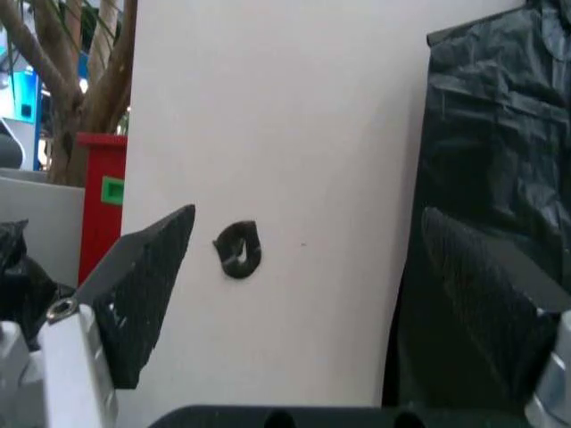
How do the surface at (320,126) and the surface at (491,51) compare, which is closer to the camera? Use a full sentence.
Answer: From the camera's viewpoint, the closer of the surface at (320,126) and the surface at (491,51) is the surface at (491,51).
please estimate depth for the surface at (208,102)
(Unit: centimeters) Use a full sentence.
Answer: The surface at (208,102) is at a depth of 51 centimeters.
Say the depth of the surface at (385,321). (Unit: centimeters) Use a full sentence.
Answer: The estimated depth of the surface at (385,321) from the camera is 49 centimeters.
